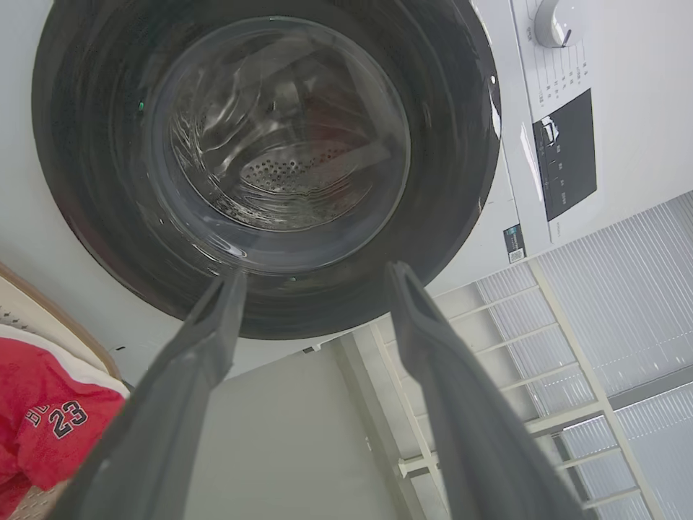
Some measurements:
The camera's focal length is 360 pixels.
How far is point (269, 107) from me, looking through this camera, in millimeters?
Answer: I'd say 409 millimeters.
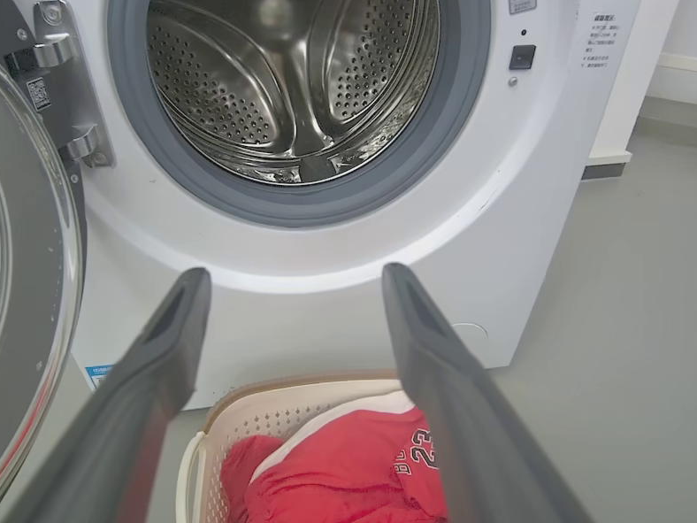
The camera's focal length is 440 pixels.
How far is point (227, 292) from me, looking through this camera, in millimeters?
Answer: I'd say 493 millimeters.
